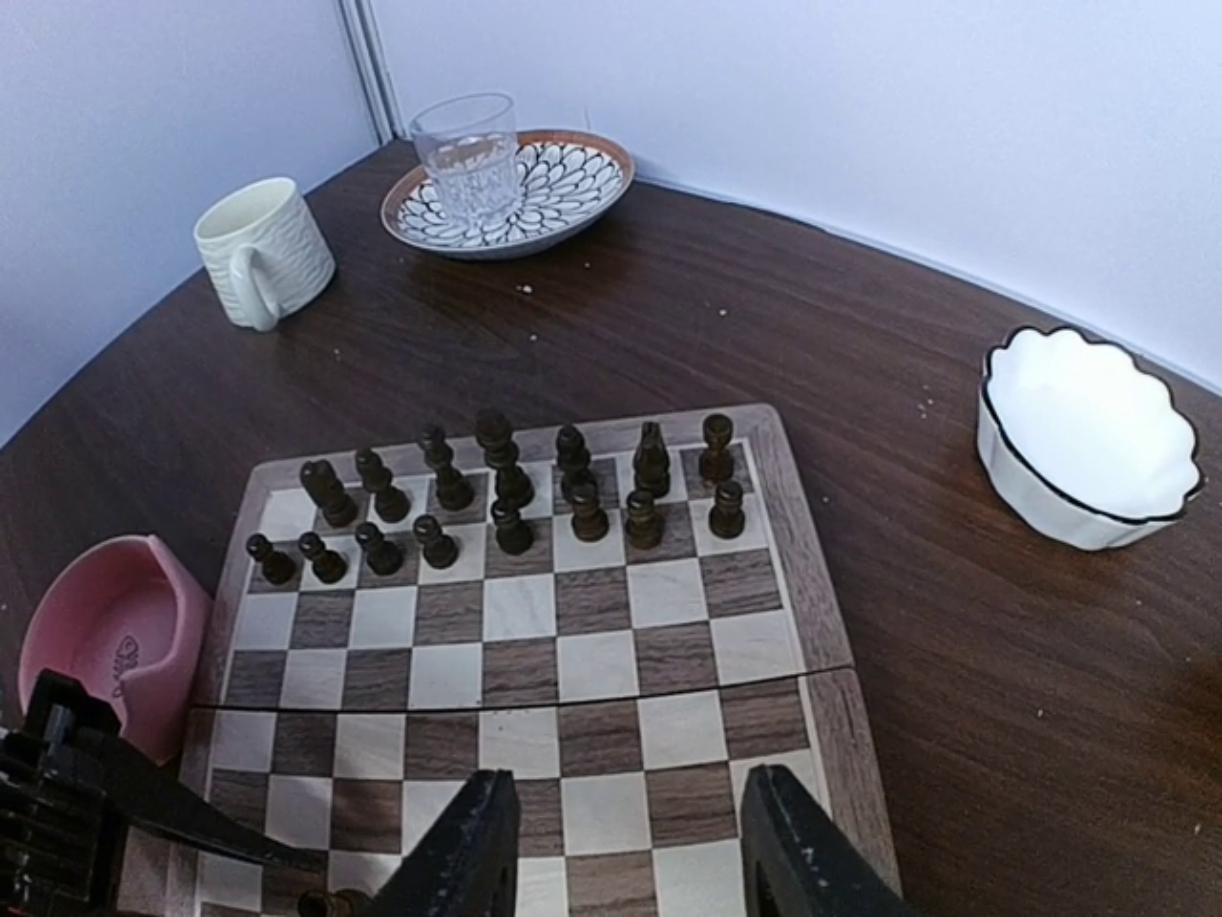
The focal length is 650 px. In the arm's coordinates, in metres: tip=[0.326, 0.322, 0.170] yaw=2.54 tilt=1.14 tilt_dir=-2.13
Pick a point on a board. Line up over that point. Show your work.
Board: pixel (604, 669)
Spot straight below the gripper: (667, 868)
Error right in the image ≈ -0.022 m
Error up in the image ≈ 0.077 m
Image right, in the arm's axes = (cos(yaw), sin(yaw)) = (cos(2.54), sin(2.54)) = (-0.824, 0.566)
Image up, in the arm's axes = (-sin(yaw), cos(yaw)) = (-0.566, -0.824)
Move = error right × image right + error up × image up = -0.022 × (-0.824, 0.566) + 0.077 × (-0.566, -0.824) = (-0.025, -0.076) m
Goal = tip + move = (0.326, 0.322) + (-0.025, -0.076) = (0.301, 0.246) m
Length of the move = √((-0.025)² + (-0.076)²) = 0.080 m
Lined up to begin with (within 0.02 m)? 0.080 ≥ 0.02, so no
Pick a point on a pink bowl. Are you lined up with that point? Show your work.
Pink bowl: pixel (117, 625)
Spot straight below the gripper: (667, 868)
Error right in the image ≈ -0.300 m
Error up in the image ≈ 0.095 m
Image right, in the arm's axes = (cos(yaw), sin(yaw)) = (cos(2.54), sin(2.54)) = (-0.824, 0.566)
Image up, in the arm's axes = (-sin(yaw), cos(yaw)) = (-0.566, -0.824)
Move = error right × image right + error up × image up = -0.300 × (-0.824, 0.566) + 0.095 × (-0.566, -0.824) = (0.193, -0.248) m
Goal = tip + move = (0.326, 0.322) + (0.193, -0.248) = (0.519, 0.074) m
Length of the move = √(0.193² + (-0.248)²) = 0.314 m
Lined up (within 0.02 m)? 0.314 ≥ 0.02, so no
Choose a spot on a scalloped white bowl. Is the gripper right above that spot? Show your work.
Scalloped white bowl: pixel (1083, 440)
Spot straight below the gripper: (667, 868)
Error right in the image ≈ 0.253 m
Error up in the image ≈ 0.191 m
Image right, in the arm's axes = (cos(yaw), sin(yaw)) = (cos(2.54), sin(2.54)) = (-0.824, 0.566)
Image up, in the arm's axes = (-sin(yaw), cos(yaw)) = (-0.566, -0.824)
Move = error right × image right + error up × image up = 0.253 × (-0.824, 0.566) + 0.191 × (-0.566, -0.824) = (-0.317, -0.014) m
Goal = tip + move = (0.326, 0.322) + (-0.317, -0.014) = (0.009, 0.308) m
Length of the move = √((-0.317)² + (-0.014)²) = 0.317 m
Lined up (within 0.02 m)? 0.317 ≥ 0.02, so no
